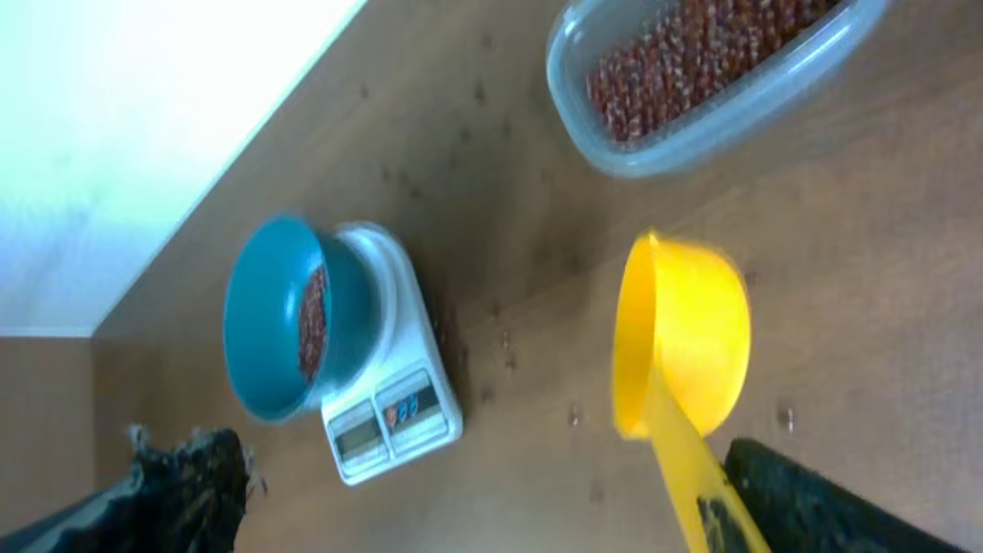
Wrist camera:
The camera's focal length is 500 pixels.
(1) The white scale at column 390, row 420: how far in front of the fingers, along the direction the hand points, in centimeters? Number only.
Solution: 26.8
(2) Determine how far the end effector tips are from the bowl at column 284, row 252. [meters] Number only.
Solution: 0.424
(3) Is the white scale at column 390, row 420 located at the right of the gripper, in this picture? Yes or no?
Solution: No
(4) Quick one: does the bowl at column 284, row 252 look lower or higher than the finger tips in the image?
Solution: Higher
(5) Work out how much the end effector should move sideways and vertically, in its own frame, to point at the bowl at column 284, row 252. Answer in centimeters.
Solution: left 19.3, down 10.4
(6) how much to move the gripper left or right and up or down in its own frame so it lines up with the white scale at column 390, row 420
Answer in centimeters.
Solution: left 8.5, down 22.2
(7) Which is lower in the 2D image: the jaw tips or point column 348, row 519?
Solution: Point column 348, row 519
